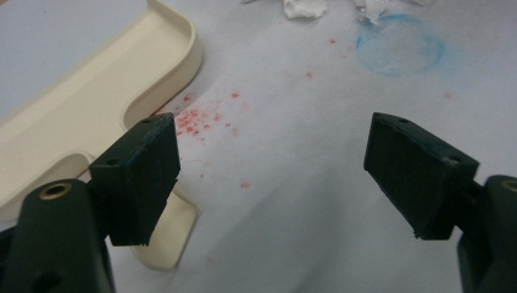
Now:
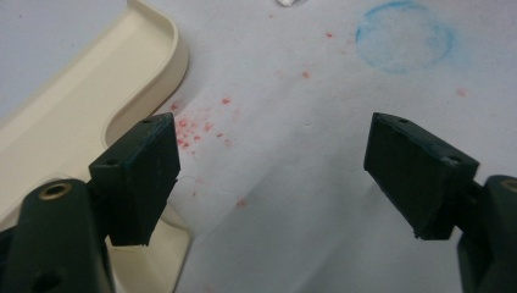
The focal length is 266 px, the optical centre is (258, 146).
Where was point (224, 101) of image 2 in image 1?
[234, 95]
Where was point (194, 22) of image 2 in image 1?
[209, 24]
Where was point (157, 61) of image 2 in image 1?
[173, 57]
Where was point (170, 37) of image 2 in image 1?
[186, 36]
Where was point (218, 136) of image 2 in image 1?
[227, 125]
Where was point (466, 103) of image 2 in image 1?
[452, 104]
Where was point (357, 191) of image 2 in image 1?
[352, 177]
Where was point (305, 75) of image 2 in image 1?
[309, 75]
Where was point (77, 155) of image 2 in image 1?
[93, 138]
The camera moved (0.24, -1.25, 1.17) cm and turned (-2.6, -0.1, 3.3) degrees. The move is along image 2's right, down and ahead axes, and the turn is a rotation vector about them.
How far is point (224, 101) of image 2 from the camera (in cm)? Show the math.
In image 1: (234, 95)
Lens distortion: small
Corrected for the turn = (234, 95) rotated by (2.6, 0.1, -3.3) degrees = (231, 84)
Parallax in y = 84 − 101 = -17 px
Pixels from centre = 84 − 146 = -62 px
Depth = (focal length × move down − pixels from centre × move ahead) ÷ parallax = (266 × (-1.25) − (-62) × 1.17) ÷ (-17) = (-332.5 − (-72.54)) ÷ (-17) = -259.96 ÷ (-17) = 15.3 cm
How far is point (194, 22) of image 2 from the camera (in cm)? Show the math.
In image 1: (209, 24)
Lens distortion: small
Corrected for the turn = (209, 24) rotated by (2.6, 0.1, -3.3) degrees = (201, 12)
Parallax in y = 12 − 22 = -10 px
Pixels from centre = 12 − 146 = -134 px
Depth = (focal length × move down − pixels from centre × move ahead) ÷ parallax = (266 × (-1.25) − (-134) × 1.17) ÷ (-10) = (-332.5 − (-156.78)) ÷ (-10) = -175.72 ÷ (-10) = 17.6 cm
